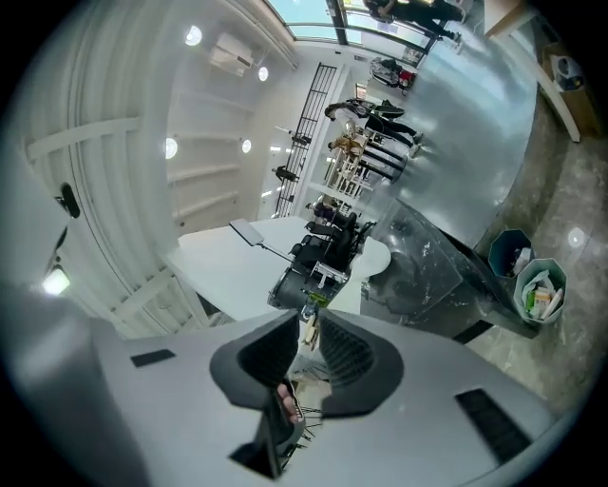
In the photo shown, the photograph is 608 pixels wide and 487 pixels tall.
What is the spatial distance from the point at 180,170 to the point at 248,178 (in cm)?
330.2

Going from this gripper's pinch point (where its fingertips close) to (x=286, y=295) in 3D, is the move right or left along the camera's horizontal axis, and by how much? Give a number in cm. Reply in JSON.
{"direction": "left", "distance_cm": 23.8}

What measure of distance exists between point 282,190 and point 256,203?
1.585 metres

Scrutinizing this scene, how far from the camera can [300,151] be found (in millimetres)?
5834

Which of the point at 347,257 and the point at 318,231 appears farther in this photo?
the point at 318,231

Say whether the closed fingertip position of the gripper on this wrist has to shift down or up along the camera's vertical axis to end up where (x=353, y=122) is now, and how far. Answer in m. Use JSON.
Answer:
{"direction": "up", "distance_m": 1.853}

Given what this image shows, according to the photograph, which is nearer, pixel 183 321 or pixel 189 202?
pixel 183 321

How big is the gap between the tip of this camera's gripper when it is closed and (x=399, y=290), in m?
0.307

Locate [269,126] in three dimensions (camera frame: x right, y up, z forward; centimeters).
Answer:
(-155.8, 508.2, 527.8)

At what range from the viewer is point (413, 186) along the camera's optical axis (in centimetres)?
158.2

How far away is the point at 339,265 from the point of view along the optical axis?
221.1 centimetres

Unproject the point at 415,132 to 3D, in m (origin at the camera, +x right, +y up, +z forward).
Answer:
(1.679, 1.635, 1.535)

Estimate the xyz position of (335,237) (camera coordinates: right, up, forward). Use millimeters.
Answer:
(570, 64, 2578)

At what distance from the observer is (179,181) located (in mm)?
4096

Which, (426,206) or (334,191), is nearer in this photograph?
(426,206)

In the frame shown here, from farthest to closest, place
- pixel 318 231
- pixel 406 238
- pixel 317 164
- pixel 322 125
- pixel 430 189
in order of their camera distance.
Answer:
1. pixel 317 164
2. pixel 322 125
3. pixel 318 231
4. pixel 430 189
5. pixel 406 238

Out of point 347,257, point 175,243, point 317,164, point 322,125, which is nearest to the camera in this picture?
point 175,243

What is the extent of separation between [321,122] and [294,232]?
457.0 centimetres

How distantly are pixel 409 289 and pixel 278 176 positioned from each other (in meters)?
7.272

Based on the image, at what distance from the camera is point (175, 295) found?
2.039 meters

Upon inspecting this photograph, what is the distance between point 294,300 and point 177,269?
1588mm

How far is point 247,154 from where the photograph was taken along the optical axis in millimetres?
6077

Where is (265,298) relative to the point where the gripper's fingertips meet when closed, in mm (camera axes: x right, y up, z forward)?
(-483, -669, 1596)

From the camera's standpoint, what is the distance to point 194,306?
2.408 metres

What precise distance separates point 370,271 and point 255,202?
7.781 metres

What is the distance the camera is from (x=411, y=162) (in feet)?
5.950

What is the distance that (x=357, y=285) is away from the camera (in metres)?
0.565
